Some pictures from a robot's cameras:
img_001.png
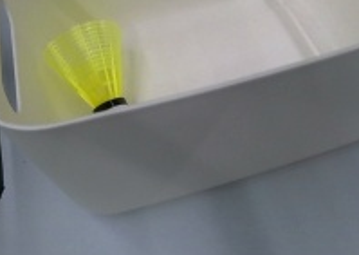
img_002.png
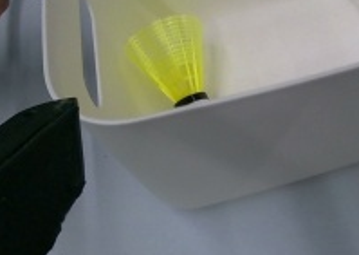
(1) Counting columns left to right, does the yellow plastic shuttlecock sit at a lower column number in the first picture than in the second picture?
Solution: yes
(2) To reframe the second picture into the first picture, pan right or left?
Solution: right
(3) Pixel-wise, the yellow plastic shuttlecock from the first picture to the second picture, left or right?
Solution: right
